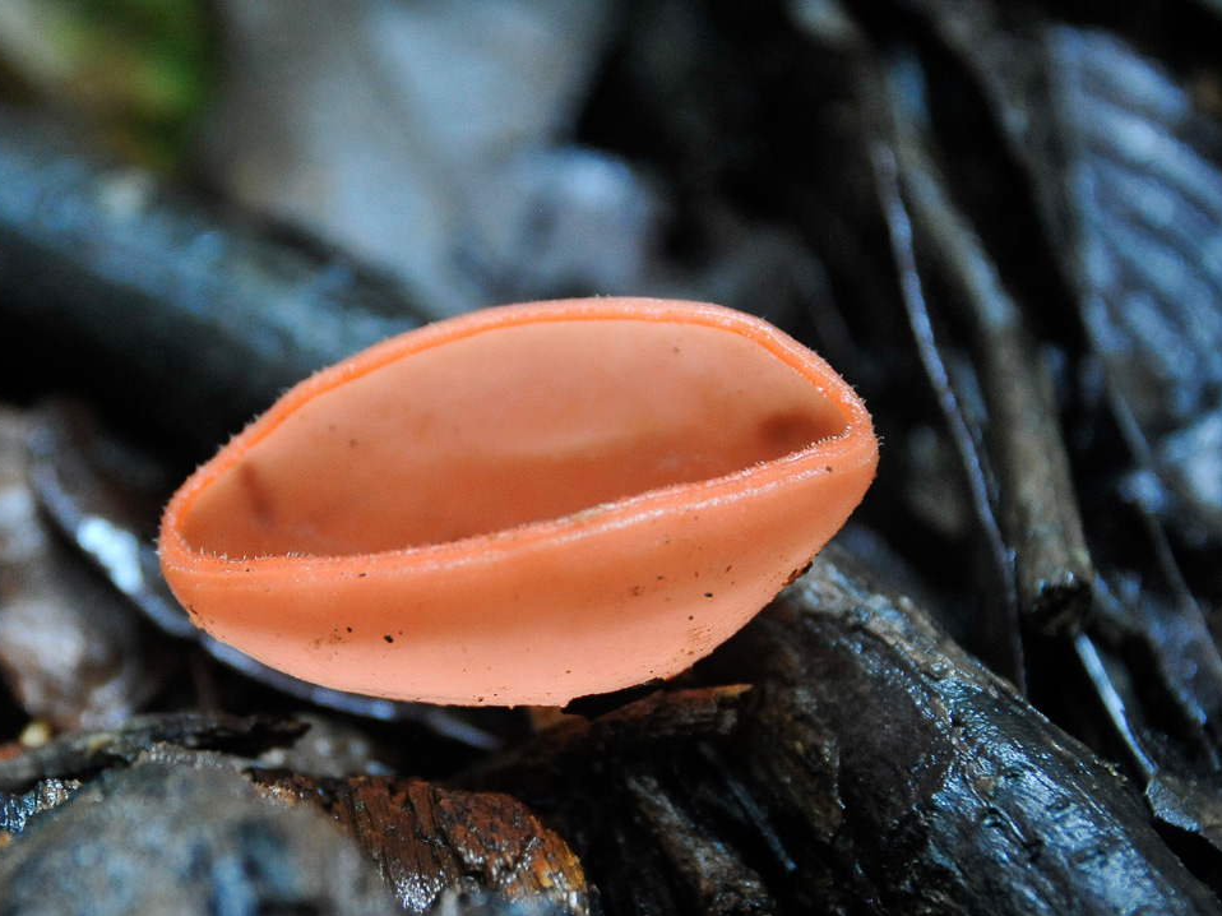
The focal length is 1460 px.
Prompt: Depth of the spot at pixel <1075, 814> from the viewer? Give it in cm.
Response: 6.5 centimetres

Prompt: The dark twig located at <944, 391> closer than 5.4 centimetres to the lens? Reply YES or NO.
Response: NO

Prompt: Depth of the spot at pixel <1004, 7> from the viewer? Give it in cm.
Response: 12.4 centimetres

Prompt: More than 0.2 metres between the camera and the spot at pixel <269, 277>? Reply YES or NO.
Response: NO

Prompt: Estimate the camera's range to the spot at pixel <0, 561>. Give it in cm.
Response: 9.8 centimetres

